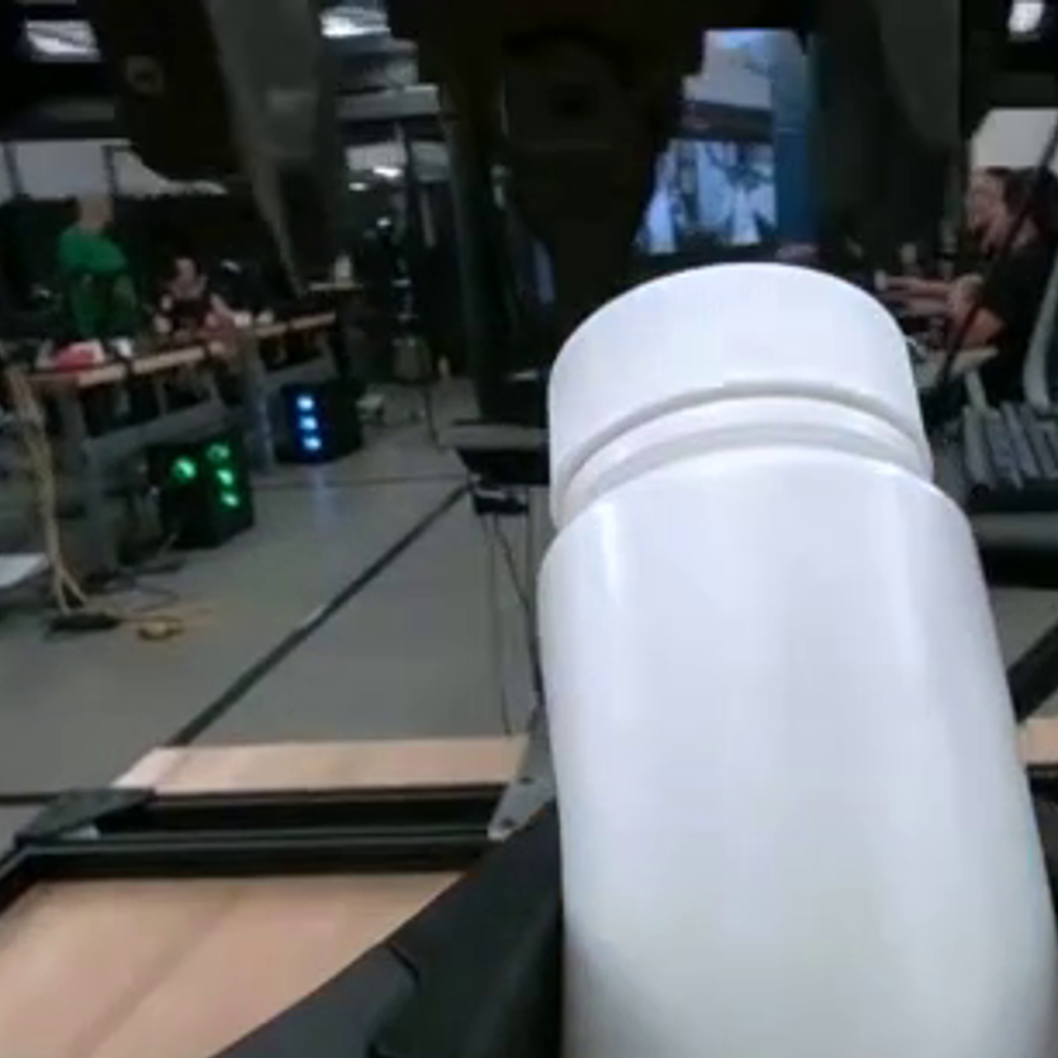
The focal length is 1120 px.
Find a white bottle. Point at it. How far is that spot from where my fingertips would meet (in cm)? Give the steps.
Where the fingertips would meet: pixel (780, 830), depth ≈ 11.0 cm
White bottle: pixel (817, 980), depth ≈ 7.1 cm
Ahead = object depth - fingertip depth = 7.1 - 11.0 = -3.9 cm
Right of the fingertips ≈ -0.1 cm
Down from the fingertips ≈ 0.3 cm
Total distance = √(ahead² + right² + down²) = √((-3.9)² + (-0.1)² + 0.3²) = 3.9 cm
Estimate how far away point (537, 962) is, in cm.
7.6
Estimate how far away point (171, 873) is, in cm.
66.5
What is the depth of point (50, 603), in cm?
422.0
